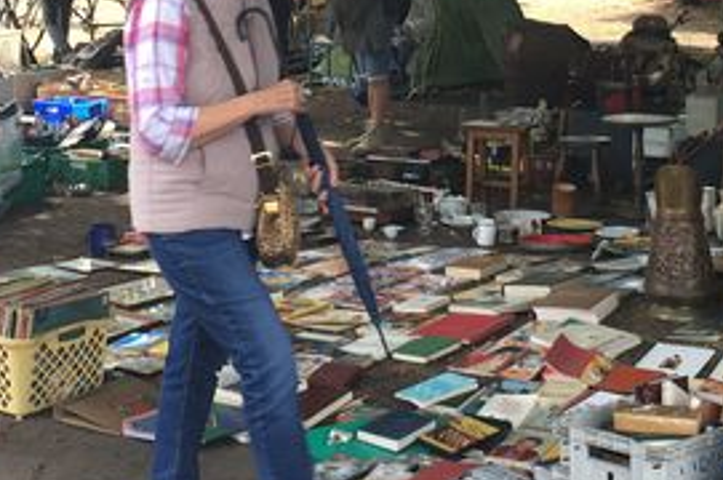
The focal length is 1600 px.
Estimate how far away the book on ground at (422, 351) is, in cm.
627.1
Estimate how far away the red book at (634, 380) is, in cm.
562.1
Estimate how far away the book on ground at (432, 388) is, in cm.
571.5
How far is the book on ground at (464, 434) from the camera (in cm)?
514.8
